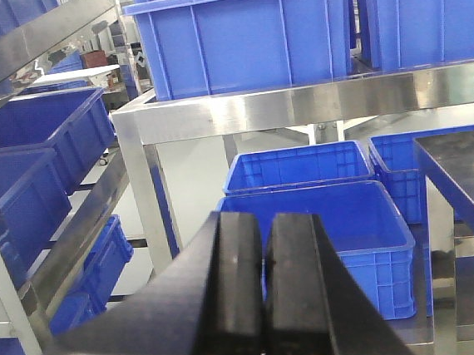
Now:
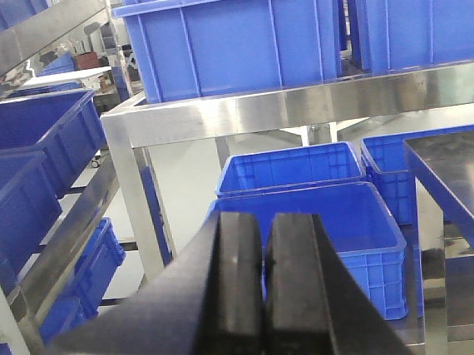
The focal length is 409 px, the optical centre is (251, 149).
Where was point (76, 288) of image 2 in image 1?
[84, 284]
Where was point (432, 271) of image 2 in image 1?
[440, 270]
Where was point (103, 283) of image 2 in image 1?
[111, 280]
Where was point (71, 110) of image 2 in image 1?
[81, 108]
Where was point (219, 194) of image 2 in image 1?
[227, 192]
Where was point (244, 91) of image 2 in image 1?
[253, 88]
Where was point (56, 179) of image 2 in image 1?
[65, 176]
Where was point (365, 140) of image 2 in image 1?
[373, 139]
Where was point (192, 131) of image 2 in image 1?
[201, 129]
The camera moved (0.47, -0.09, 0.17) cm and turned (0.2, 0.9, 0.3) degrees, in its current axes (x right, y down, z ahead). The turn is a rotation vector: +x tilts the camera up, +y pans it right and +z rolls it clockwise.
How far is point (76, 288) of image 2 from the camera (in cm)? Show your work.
Same point in image 1: (84, 284)
Lens distortion: small
With the camera's turn undone = (84, 284) rotated by (-0.2, -0.9, -0.3) degrees = (77, 287)
Parallax in x = 77 - 76 = 1 px, too small to triangulate
Estimated depth ≈ 109.9 cm
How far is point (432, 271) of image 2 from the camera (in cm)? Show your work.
Same point in image 1: (440, 270)
Lens distortion: small
With the camera's turn undone = (440, 270) rotated by (-0.2, -0.9, -0.3) degrees = (433, 270)
Parallax in x = 433 - 432 = 1 px, too small to triangulate
Estimated depth ≈ 64.1 cm
